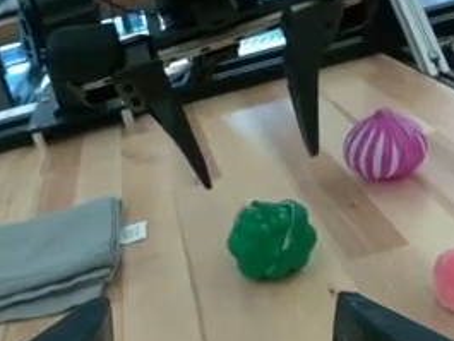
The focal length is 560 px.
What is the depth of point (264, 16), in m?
0.307
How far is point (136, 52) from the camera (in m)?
0.304
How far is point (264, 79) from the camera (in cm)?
66.1
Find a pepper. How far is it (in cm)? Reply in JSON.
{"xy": [274, 239], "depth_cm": 31.9}
